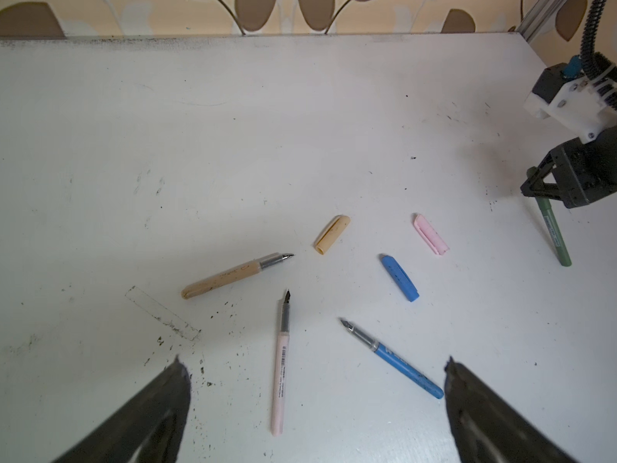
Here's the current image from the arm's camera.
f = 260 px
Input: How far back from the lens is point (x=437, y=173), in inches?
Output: 15.2in
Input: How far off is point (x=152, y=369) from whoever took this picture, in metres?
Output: 0.250m
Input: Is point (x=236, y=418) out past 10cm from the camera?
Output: yes
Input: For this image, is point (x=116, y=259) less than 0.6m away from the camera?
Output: yes
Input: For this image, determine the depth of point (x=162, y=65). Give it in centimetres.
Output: 40.5cm
